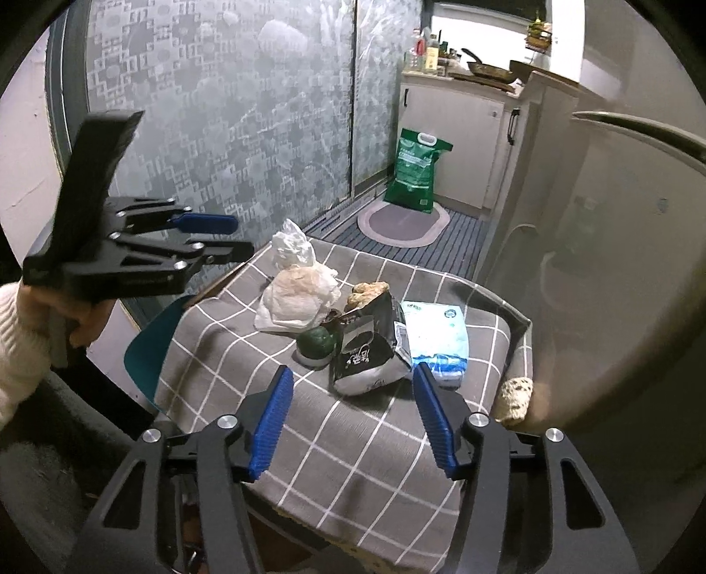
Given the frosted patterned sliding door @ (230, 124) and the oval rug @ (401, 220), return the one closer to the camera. the frosted patterned sliding door
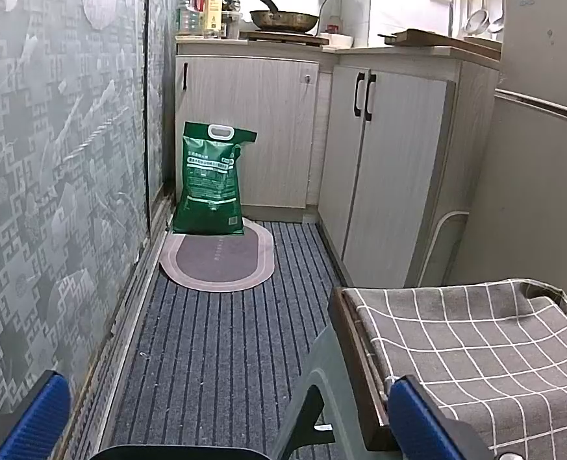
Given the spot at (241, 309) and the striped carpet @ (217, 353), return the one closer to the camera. the striped carpet @ (217, 353)
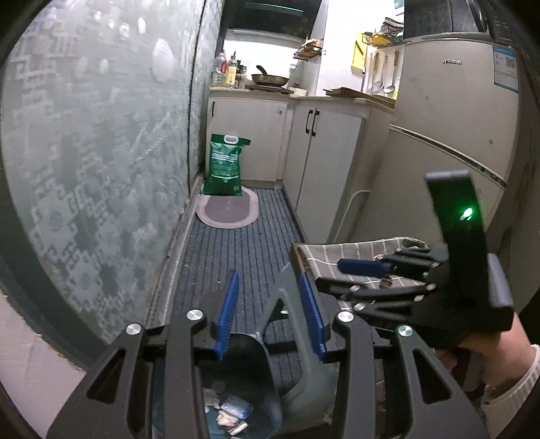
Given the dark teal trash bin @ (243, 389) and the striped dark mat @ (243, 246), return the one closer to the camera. the dark teal trash bin
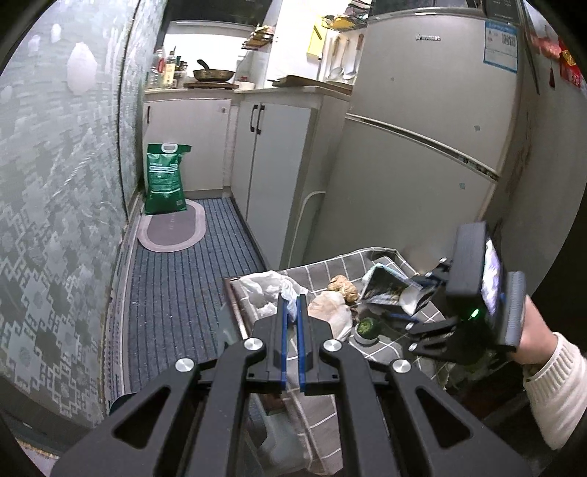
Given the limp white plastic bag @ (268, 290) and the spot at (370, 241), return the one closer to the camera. the limp white plastic bag @ (268, 290)
